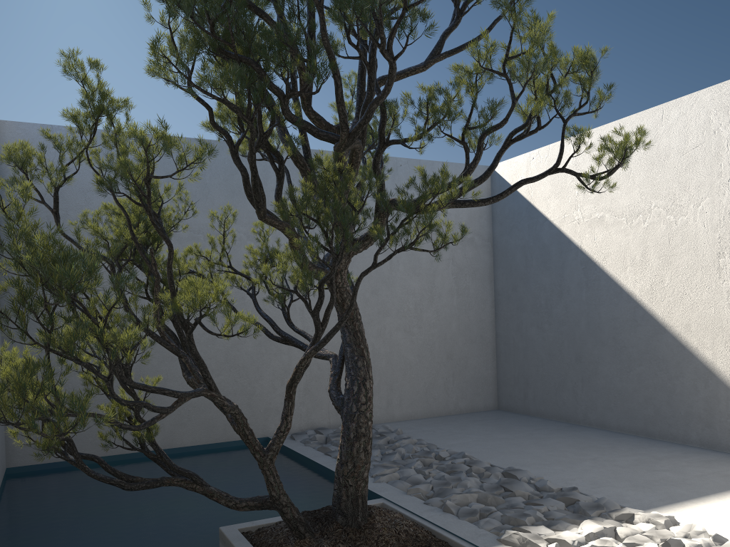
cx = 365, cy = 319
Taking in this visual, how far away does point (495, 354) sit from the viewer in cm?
712

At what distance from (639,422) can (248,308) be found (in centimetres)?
361

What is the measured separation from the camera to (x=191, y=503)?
4015 mm

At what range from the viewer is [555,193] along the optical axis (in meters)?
6.22

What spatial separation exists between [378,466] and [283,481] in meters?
0.69

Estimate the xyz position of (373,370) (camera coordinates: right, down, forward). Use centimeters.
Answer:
(8, 53, 643)

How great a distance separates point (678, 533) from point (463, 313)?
4.05m

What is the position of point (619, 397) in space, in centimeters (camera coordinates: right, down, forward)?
(226, 69, 559)

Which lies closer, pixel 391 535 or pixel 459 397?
pixel 391 535

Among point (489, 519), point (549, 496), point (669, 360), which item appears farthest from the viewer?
point (669, 360)

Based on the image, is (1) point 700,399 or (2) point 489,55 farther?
(1) point 700,399

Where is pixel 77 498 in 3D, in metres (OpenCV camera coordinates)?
(-1.92, 1.20, 4.21)

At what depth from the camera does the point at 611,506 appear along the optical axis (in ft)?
11.5

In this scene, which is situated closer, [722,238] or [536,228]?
[722,238]

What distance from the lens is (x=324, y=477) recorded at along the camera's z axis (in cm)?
456

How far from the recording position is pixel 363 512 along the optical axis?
10.0ft

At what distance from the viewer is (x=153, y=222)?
2.19 meters

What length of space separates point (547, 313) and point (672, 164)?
1.88 metres

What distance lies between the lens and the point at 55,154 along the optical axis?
515 cm

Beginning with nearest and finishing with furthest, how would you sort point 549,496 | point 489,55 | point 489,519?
point 489,55 → point 489,519 → point 549,496

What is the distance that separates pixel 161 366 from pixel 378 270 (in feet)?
7.67

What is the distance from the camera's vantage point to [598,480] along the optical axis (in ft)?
13.4

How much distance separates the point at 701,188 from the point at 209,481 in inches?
169
